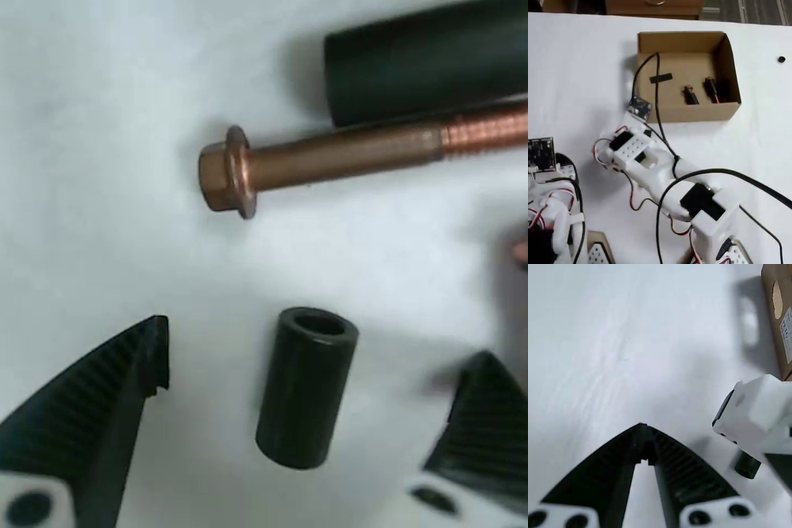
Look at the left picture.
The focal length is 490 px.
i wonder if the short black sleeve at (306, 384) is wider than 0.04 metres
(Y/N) N
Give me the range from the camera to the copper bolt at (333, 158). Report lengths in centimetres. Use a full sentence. From the viewpoint of this photo, the copper bolt at (333, 158) is 9.8 centimetres away.
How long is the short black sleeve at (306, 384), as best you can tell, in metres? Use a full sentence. The estimate for the length of the short black sleeve at (306, 384) is 0.038 metres.
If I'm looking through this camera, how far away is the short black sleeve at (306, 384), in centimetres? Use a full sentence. The short black sleeve at (306, 384) lies at roughly 11.1 centimetres from the camera.
